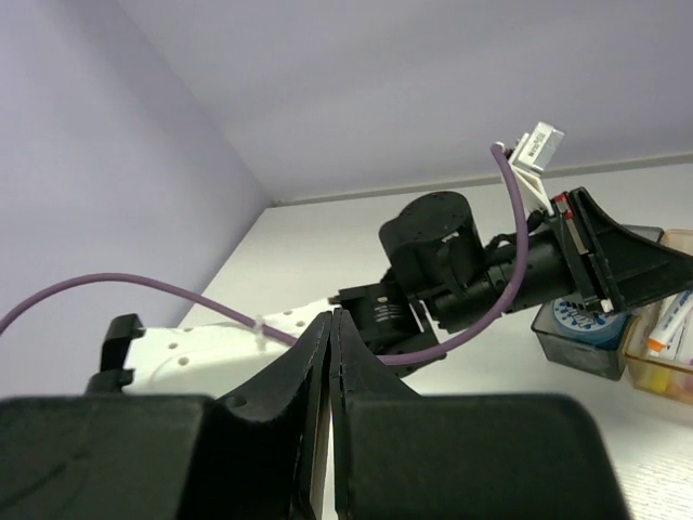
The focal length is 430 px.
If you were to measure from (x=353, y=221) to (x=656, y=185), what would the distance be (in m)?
0.495

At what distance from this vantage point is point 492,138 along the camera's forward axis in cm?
70.3

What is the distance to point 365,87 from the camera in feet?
2.411

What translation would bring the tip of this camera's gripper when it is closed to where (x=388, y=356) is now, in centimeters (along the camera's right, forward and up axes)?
(3.5, 16.9, -5.0)

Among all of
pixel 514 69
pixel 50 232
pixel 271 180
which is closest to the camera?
pixel 514 69

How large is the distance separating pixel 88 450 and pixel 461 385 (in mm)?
506

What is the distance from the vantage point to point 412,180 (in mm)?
856

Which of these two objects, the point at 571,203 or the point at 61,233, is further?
the point at 61,233

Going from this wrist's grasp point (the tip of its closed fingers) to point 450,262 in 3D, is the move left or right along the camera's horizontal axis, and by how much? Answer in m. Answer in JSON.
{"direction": "right", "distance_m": 0.077}

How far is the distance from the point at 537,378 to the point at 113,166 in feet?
2.688

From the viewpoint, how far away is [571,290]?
0.325 metres

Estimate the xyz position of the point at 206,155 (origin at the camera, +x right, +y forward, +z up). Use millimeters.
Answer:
(-326, 978, 247)

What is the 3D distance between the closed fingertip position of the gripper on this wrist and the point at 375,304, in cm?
20.5

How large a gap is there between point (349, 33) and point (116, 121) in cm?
48.8

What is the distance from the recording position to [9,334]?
0.707 m

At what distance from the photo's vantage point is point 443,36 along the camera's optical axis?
24.02 inches

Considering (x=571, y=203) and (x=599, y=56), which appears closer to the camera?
(x=571, y=203)

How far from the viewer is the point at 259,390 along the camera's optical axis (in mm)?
79

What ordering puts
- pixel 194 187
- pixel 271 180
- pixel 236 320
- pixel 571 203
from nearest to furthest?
pixel 571 203, pixel 236 320, pixel 194 187, pixel 271 180

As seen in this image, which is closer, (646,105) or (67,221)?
(646,105)

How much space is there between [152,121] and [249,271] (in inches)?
14.51

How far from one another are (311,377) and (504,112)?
67.4 cm

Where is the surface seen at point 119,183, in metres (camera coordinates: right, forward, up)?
(-0.450, 0.835, 0.157)

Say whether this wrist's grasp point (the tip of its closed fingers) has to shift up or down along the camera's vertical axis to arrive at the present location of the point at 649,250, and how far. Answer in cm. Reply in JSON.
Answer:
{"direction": "up", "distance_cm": 2.8}

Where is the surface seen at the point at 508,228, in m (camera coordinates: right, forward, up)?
(0.238, 0.635, 0.053)

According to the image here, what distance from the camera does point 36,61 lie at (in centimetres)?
72.5

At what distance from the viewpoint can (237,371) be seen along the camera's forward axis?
326mm
